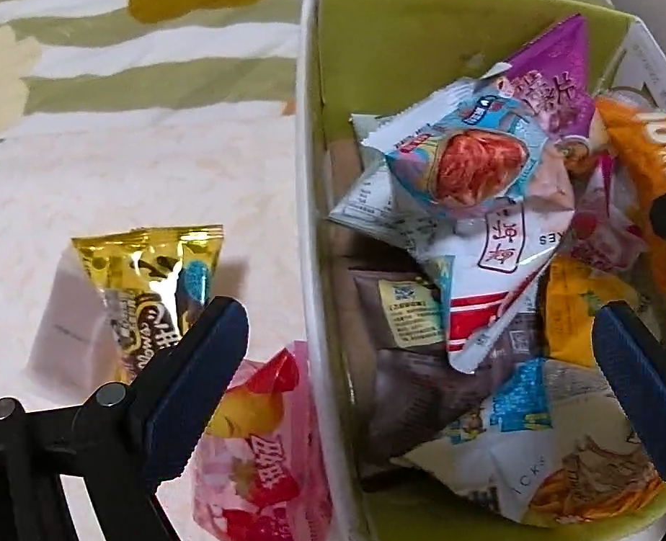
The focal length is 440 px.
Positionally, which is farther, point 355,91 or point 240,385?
point 355,91

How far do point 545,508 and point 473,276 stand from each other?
0.383 feet

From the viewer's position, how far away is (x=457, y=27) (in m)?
0.26

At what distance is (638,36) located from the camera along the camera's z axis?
246 mm

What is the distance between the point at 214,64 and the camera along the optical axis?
564 millimetres

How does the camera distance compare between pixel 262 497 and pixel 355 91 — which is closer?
pixel 262 497

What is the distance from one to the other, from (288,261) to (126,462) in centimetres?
24.9

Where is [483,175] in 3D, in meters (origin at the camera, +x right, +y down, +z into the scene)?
(0.060, -0.037, 0.166)

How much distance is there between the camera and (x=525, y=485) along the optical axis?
17.5 cm

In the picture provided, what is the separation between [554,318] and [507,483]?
84 millimetres

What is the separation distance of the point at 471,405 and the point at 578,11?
28.4 cm

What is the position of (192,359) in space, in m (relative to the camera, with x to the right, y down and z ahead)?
(-0.031, 0.020, 0.092)

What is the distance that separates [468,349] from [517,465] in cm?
6.2

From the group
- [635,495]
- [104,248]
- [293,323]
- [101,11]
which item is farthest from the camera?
[101,11]

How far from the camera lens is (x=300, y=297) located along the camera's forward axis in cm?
30.5

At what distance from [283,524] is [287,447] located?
0.04 meters

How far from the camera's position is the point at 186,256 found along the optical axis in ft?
0.80

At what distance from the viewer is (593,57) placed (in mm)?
279

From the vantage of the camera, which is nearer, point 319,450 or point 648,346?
point 648,346

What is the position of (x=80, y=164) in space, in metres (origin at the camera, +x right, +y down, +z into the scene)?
(-0.216, -0.075, 0.322)

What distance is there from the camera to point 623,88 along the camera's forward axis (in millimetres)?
275

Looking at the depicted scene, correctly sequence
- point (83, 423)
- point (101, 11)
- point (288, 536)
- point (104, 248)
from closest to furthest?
point (83, 423)
point (288, 536)
point (104, 248)
point (101, 11)

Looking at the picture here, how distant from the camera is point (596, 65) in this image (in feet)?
0.93
